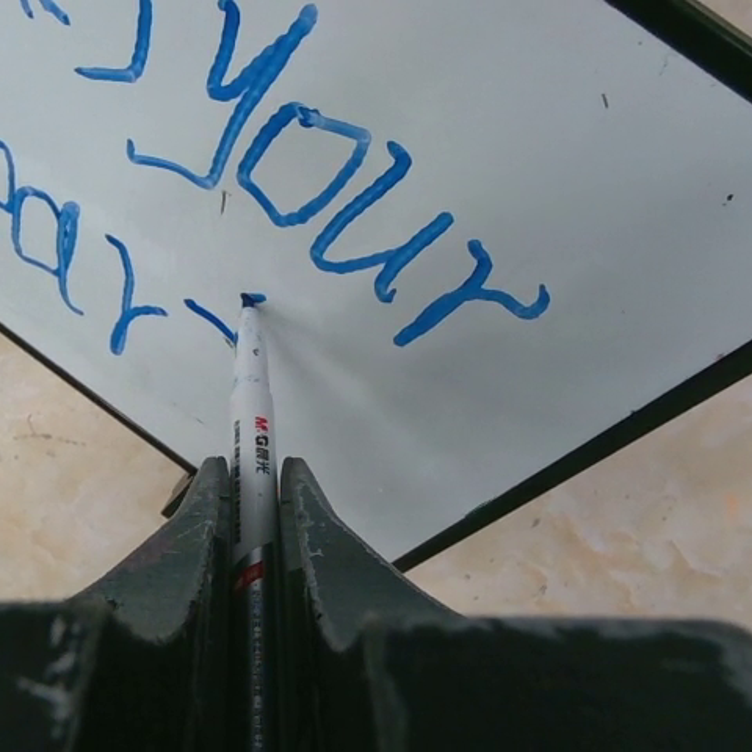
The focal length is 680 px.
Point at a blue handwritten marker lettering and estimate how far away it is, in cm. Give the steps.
Position in the image: (293, 113)
Endpoints: (260, 129), (338, 191)
Size in pixels = √((338 - 260)² + (191 - 129)²) = 100 px
Actual size ≈ 2.2 cm
Depth = focal length · actual size / size in pixels = 680 · 2.2 / 100 = 15.0 cm
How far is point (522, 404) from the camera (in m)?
0.16
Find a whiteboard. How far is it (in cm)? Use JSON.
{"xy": [528, 220], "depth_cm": 13.0}
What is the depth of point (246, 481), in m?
0.12
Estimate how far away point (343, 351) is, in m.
0.18
